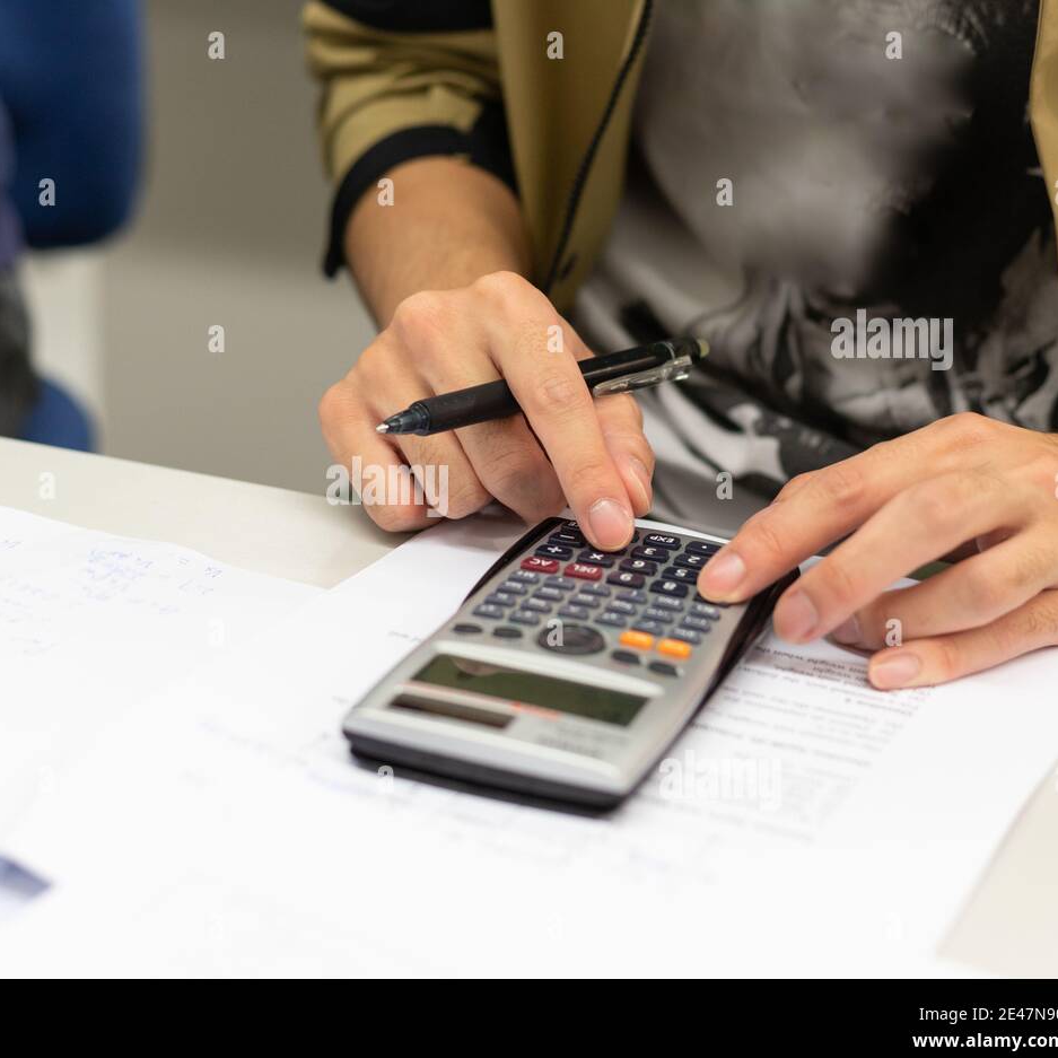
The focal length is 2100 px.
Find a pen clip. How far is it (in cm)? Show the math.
Location: (646, 377)
Opposite edges: (592, 392), (691, 365)
Span in the image = sqrt((691 - 592)^2 + (392 - 365)^2) = 103 px
Physical span ≈ 3.9 cm
Distance = focal length * physical span / span in the image = 2100 * 3.9 / 103 = 79.5 cm
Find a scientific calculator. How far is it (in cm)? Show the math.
Location: (564, 667)
Opposite edges: (357, 751), (797, 575)
Span in the image = sqrt((797 - 357)^2 + (751 - 575)^2) = 474 px
Physical span ≈ 14.6 cm
Distance = focal length * physical span / span in the image = 2100 * 14.6 / 474 = 64.7 cm
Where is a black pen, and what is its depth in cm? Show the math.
Location: (592, 370)
Opposite edges: (377, 429), (706, 350)
Span in the image = sqrt((706 - 377)^2 + (429 - 350)^2) = 338 px
Physical span ≈ 12.4 cm
Distance = focal length * physical span / span in the image = 2100 * 12.4 / 338 = 77.0 cm
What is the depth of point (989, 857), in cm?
60.1
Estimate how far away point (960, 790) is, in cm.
62.7
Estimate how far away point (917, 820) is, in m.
0.614
